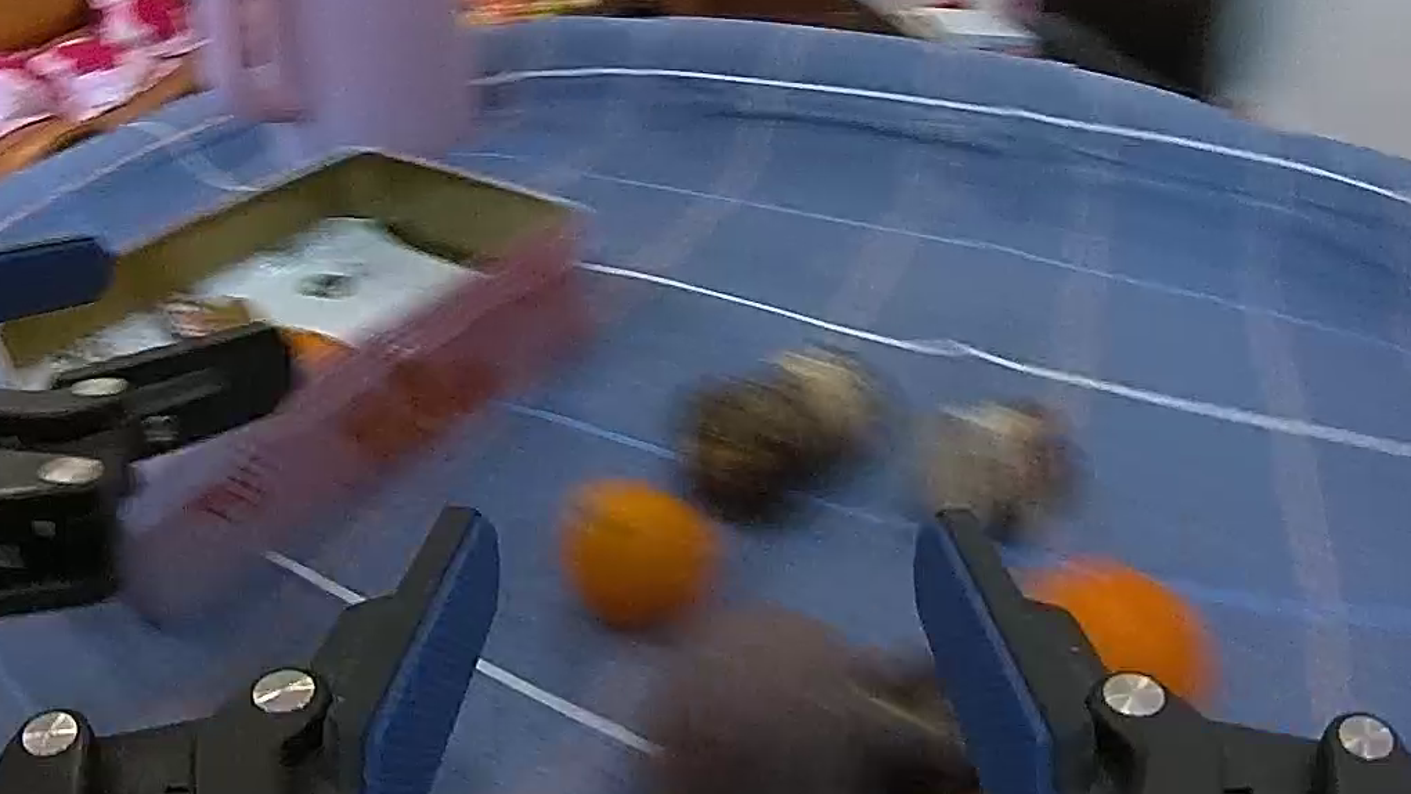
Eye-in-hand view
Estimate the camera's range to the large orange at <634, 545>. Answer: 18.7 cm.
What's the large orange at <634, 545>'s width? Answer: 3.7 cm.
